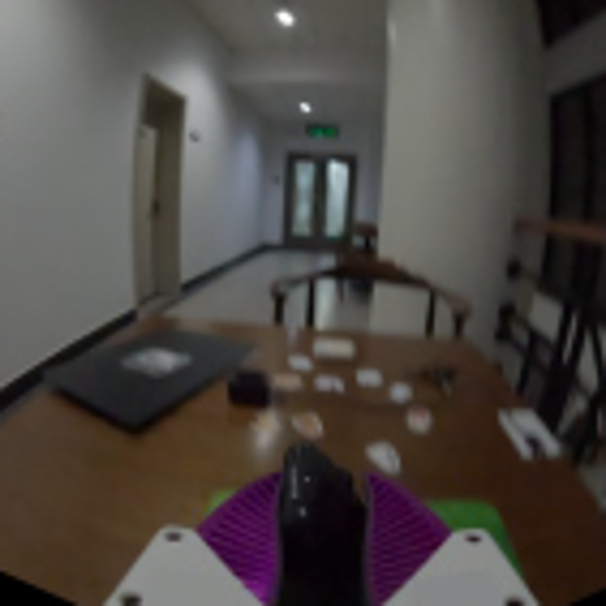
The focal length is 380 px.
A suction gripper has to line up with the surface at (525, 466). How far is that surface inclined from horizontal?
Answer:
approx. 0 degrees
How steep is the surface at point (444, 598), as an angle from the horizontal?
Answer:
approx. 12 degrees
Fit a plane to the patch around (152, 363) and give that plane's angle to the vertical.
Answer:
approx. 87 degrees
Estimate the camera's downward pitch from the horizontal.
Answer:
approx. 14 degrees
